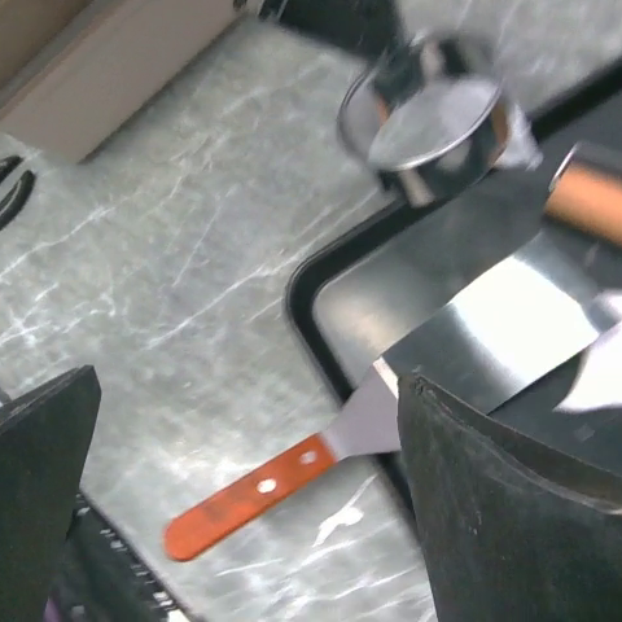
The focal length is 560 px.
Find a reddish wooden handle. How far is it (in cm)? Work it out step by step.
Pixel: (294, 467)
Opposite edges: (166, 549), (328, 448)
Span in pixels = sqrt((328 - 166)^2 + (549 - 448)^2) = 191 px
Physical span: about 11.4 cm
Distance = focal length * physical span / span in pixels = 560 * 11.4 / 191 = 33.4 cm
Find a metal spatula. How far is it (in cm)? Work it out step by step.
Pixel: (524, 318)
Opposite edges: (187, 560), (584, 275)
Span in pixels = sqrt((584 - 187)^2 + (560 - 275)^2) = 489 px
Physical span: about 30.7 cm
Distance = focal length * physical span / span in pixels = 560 * 30.7 / 489 = 35.2 cm
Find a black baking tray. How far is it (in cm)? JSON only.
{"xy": [371, 285], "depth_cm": 40.8}
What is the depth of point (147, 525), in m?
0.430
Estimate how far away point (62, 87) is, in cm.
41.9
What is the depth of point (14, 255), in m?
0.520
